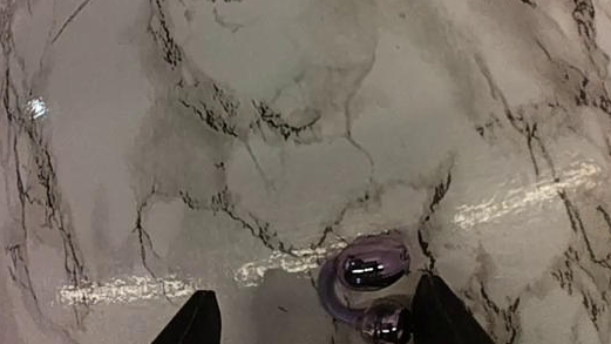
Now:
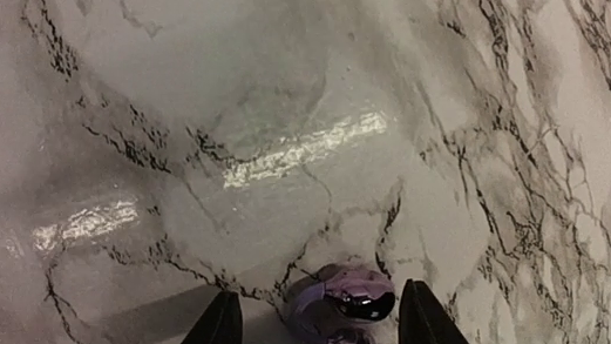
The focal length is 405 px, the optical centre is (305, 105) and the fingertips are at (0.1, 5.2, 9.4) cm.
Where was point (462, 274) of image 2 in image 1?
[529, 276]
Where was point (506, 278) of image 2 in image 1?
[594, 294]
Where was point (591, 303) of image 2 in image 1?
out of view
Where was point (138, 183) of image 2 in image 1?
[212, 143]
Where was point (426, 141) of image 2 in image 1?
[485, 115]
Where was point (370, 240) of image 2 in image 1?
[412, 215]
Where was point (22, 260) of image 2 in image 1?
[124, 198]
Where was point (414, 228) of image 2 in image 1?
[467, 210]
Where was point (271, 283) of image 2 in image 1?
[307, 244]
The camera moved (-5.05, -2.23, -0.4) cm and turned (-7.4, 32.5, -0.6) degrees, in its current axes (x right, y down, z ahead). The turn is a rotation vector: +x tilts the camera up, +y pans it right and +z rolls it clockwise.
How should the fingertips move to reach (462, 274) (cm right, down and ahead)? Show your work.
Match in image 1: (529, 276)
Lens distortion: significant, but it mostly cancels in the depth
With the camera's turn undone = (529, 276) rotated by (7.4, -32.5, 0.6) degrees = (275, 201)
Shift in x = 275 - 462 = -187 px
Pixels from centre = 275 - 305 = -30 px
Depth = (focal length * move right - pixels from centre * move ahead) / shift = (405 * (-5.05) - (-30) * (-0.4)) / (-187) = (-2045.25 - 12) / (-187) = -2057.25 / (-187) = 11.0 cm
Right of the camera ≈ 4.8 cm
Down from the camera ≈ 5.1 cm
From the fingertips = (right, down, depth) - fingertips = (4.8, 5.1, 11.0) - (0.1, 5.2, 9.4) = (4.7, -0.1, 1.6) cm
Between the fingers? maybe
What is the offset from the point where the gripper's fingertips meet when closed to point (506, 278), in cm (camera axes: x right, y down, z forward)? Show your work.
Match in image 1: (594, 294)
Lens distortion: too large to triangulate
Depth ≈ 12.1 cm
Right of the camera ≈ 7.0 cm
Down from the camera ≈ 6.1 cm
From the fingertips = (right, down, depth) - fingertips = (7.0, 6.1, 12.1) - (0.1, 5.2, 9.4) = (6.9, 0.9, 2.7) cm
Between the fingers? no
